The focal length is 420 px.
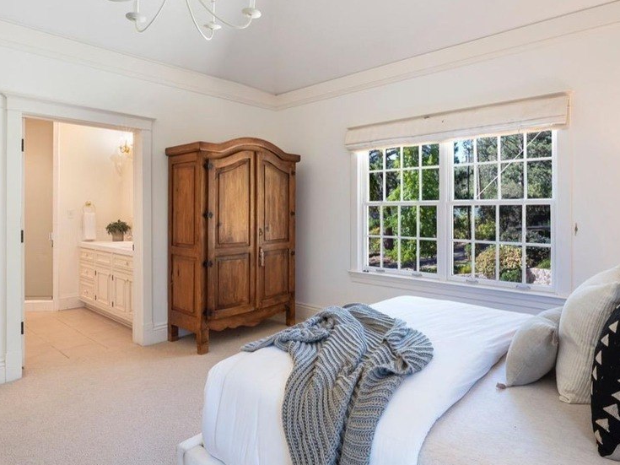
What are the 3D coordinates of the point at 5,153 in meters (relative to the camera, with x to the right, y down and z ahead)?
(-2.24, -0.60, 3.14)

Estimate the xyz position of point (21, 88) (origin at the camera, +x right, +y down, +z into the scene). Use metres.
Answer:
(-2.18, -1.11, 3.18)

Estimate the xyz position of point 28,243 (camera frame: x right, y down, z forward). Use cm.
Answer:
(-356, 11, 547)

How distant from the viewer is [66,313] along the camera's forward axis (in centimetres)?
531

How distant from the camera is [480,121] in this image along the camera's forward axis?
10.7ft

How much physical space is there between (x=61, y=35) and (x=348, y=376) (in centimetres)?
351

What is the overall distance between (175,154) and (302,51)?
1.63m

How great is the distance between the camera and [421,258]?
3913mm

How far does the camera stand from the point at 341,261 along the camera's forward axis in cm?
443

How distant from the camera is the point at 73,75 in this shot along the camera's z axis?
3425mm

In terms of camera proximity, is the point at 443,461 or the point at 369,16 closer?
the point at 443,461

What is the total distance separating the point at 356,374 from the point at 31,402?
2.57 meters

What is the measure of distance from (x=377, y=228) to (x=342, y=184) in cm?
59

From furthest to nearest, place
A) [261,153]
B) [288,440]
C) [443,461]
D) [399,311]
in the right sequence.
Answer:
1. [261,153]
2. [399,311]
3. [288,440]
4. [443,461]

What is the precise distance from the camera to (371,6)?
3.37m

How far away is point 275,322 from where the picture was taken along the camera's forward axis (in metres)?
4.77

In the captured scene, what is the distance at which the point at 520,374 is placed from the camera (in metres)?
1.45

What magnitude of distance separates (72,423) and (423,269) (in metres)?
2.90

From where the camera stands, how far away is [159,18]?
11.4 ft

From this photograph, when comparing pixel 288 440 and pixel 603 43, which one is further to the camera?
pixel 603 43

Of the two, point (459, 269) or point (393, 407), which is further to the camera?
point (459, 269)

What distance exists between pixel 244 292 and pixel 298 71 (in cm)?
239

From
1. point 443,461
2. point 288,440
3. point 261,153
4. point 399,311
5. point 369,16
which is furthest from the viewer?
point 261,153
